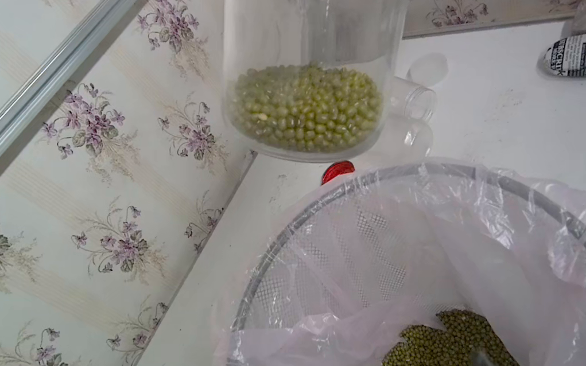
the bin at (340, 240) to the point at (536, 213) depth separation: 3.7 in.
the point at (437, 82) to the point at (577, 175) depth separation: 8.0 in.
the point at (550, 143) to the point at (274, 358) depth separation: 9.9 in.
